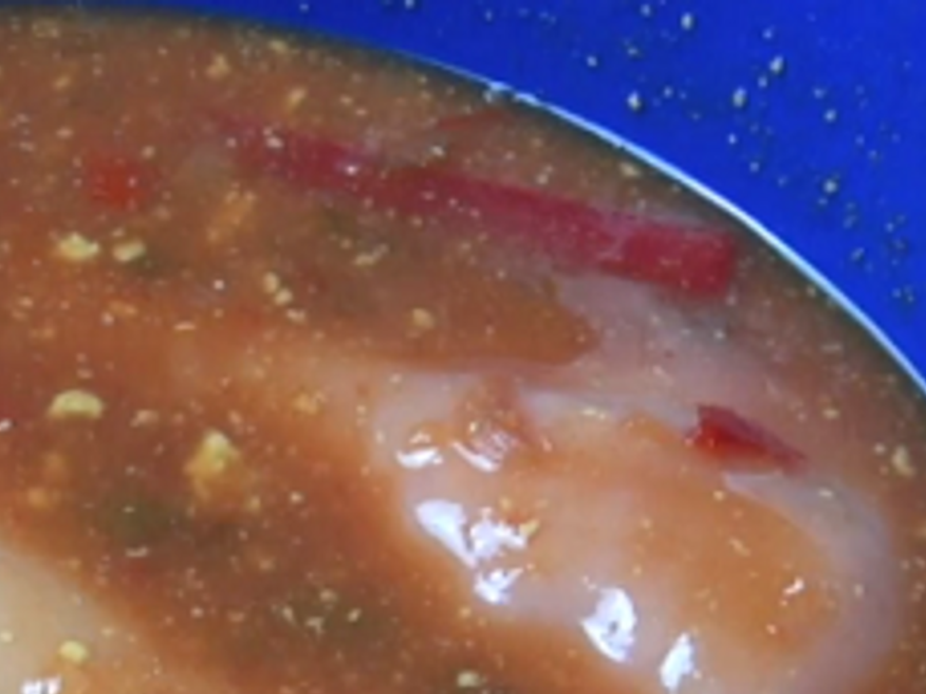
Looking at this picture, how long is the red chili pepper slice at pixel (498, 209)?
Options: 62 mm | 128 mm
62 mm
